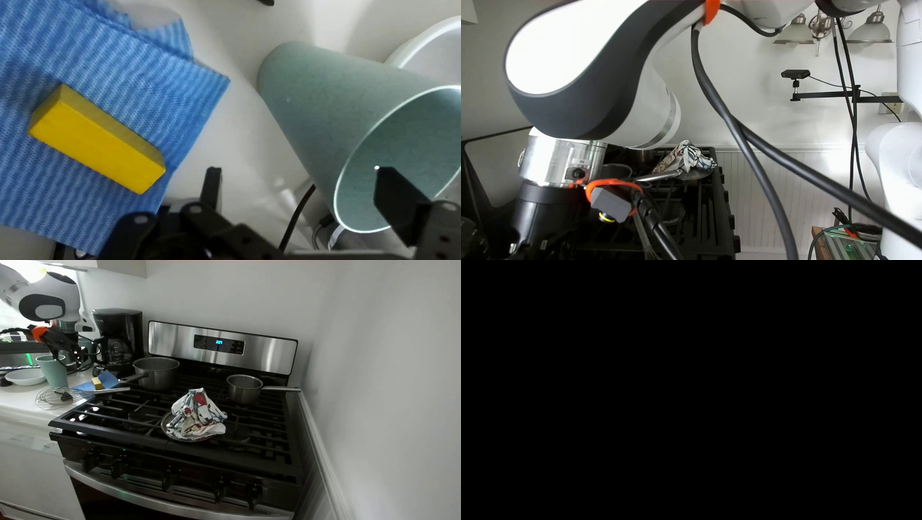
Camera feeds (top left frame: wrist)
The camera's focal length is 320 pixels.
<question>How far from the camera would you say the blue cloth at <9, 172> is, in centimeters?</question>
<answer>20.7 cm.</answer>
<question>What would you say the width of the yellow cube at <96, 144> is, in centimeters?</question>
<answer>3.5 cm.</answer>
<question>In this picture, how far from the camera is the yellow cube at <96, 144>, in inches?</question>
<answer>7.7 in.</answer>
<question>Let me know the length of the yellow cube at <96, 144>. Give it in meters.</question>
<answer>0.084 m.</answer>
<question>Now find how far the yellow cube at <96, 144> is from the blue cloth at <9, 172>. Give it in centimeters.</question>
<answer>6.6 cm.</answer>
